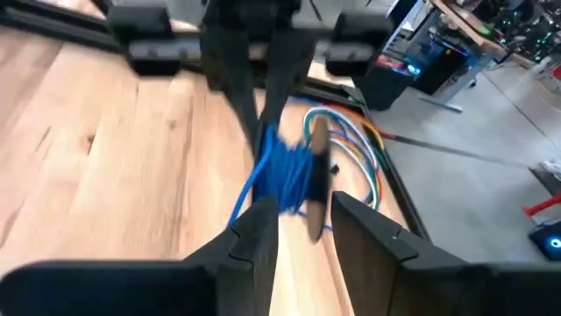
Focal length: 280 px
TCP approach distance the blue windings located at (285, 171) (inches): 1.8
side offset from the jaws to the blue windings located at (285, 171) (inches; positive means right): -0.3
